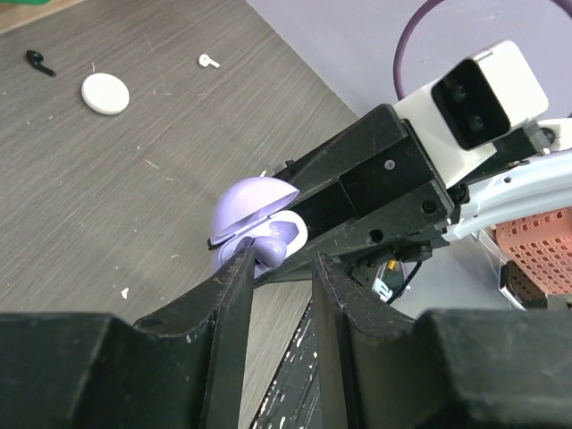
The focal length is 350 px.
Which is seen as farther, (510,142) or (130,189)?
(130,189)

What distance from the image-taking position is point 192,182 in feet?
1.43

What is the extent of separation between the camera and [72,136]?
0.37m

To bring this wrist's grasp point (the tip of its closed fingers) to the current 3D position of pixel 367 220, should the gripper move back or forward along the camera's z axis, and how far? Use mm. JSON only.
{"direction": "forward", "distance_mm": 41}

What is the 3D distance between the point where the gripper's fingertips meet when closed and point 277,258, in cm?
0.8

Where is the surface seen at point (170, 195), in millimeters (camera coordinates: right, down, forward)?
(-137, -25, 414)

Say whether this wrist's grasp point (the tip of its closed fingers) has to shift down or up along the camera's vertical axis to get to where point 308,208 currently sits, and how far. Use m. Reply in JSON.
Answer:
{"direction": "up", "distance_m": 0.022}

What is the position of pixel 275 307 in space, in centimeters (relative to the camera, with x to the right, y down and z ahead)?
(-1.3, 11.5, 43.9)

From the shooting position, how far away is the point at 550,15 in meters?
0.50

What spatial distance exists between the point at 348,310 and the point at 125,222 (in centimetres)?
34.8

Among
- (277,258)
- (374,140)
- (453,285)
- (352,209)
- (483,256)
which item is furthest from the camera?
(483,256)

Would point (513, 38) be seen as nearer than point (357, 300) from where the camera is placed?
No

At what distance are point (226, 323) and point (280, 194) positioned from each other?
3.13 inches

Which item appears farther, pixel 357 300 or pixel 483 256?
pixel 483 256

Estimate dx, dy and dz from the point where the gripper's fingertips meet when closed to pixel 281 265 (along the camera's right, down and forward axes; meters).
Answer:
(0.000, 0.008, 0.029)

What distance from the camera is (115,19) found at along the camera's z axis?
0.45m

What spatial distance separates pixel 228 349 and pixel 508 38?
2.127 ft

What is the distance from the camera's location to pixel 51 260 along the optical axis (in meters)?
0.33

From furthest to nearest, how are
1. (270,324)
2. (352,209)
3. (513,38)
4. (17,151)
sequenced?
(513,38) → (270,324) → (17,151) → (352,209)

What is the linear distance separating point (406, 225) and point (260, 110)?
40.7cm

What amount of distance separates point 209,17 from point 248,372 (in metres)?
0.52

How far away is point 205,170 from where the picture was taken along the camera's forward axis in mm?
451

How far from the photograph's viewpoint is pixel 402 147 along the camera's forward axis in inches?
7.74

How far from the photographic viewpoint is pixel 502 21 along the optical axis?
52.1 centimetres

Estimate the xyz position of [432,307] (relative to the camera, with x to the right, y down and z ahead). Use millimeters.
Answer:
(253, 158, 604)

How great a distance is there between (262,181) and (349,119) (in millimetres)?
557

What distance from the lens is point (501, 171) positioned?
0.25 meters
